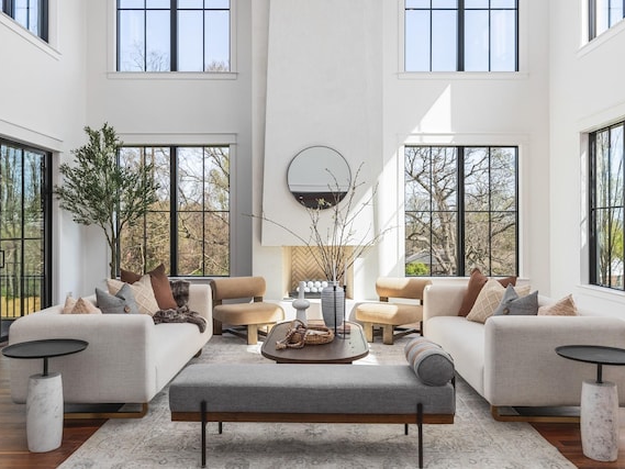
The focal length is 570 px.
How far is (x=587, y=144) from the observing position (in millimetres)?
7087

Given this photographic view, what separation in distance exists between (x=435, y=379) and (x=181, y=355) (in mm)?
2263

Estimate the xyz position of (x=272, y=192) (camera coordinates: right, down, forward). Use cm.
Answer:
(-51, -54, 733)

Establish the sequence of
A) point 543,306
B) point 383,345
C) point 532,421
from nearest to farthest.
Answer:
1. point 532,421
2. point 543,306
3. point 383,345

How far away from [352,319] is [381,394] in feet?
12.7

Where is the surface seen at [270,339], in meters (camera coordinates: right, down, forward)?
(-0.33, 0.83, 4.50)

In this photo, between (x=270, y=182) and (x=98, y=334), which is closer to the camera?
(x=98, y=334)

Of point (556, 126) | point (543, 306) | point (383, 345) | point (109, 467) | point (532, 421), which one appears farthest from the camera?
point (556, 126)

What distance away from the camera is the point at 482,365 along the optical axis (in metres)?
3.76

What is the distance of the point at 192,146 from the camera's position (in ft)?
27.5

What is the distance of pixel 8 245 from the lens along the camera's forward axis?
639cm

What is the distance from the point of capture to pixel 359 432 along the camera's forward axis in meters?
3.54

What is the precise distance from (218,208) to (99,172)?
1.71 metres

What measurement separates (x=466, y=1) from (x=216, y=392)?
7.16 meters

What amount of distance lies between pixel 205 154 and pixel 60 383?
5.42 metres

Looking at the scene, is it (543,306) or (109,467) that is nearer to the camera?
(109,467)

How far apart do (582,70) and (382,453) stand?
5790 millimetres

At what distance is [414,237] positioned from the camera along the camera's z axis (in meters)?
8.14

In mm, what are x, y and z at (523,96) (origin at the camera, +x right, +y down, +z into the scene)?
(2982, -1957, 7971)

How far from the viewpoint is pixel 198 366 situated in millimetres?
3447

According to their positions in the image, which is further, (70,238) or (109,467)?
(70,238)

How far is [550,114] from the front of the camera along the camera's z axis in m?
7.91

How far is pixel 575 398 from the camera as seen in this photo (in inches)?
140
